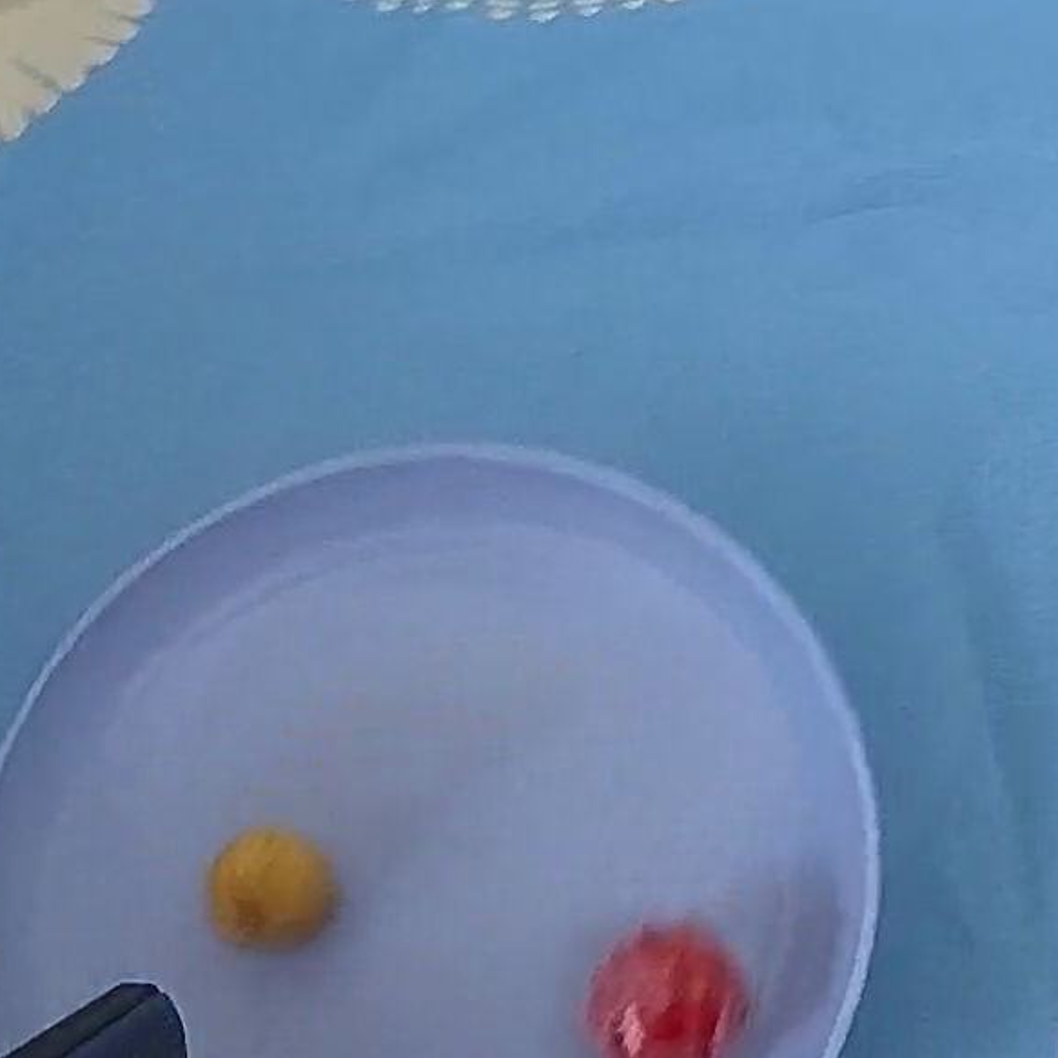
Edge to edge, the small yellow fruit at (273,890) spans 2.8cm.
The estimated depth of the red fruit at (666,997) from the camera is 25.1cm.
